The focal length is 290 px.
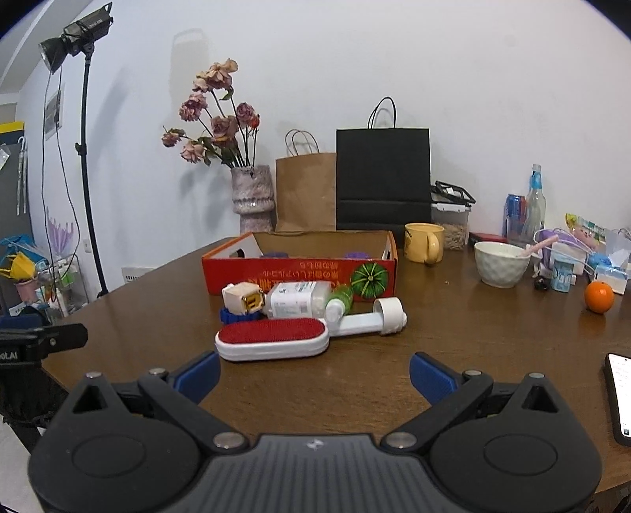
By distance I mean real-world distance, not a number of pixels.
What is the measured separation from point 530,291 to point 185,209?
1161mm

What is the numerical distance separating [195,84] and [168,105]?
41.0 centimetres

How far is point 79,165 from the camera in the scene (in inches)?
47.21

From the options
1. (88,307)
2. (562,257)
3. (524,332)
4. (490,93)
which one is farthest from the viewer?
(490,93)

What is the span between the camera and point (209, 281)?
1.630 feet

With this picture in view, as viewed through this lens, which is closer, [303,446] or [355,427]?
[303,446]

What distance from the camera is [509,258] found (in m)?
0.432

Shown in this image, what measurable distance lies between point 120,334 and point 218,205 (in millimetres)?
742

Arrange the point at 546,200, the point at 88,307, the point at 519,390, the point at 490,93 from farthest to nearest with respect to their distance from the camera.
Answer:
the point at 546,200 > the point at 490,93 > the point at 88,307 > the point at 519,390

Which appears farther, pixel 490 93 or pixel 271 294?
pixel 490 93

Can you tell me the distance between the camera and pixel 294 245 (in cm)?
68.9

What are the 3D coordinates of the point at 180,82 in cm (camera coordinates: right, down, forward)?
(-54.6, -80.7, 87.0)

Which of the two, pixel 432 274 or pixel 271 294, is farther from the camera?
pixel 432 274

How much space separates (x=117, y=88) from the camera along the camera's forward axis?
95.0 cm

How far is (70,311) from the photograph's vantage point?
1.403 m

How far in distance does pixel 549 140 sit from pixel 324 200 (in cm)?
74.0

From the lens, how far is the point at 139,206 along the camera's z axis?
1142mm

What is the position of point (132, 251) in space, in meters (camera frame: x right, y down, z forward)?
(-0.925, -0.168, 1.257)

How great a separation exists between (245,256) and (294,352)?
1.193 ft

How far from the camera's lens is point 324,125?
0.803 meters

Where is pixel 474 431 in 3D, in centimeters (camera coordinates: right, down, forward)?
(3.6, 3.3, 5.4)

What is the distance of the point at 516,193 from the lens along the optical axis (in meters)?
0.694

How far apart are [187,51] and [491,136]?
1.149 meters
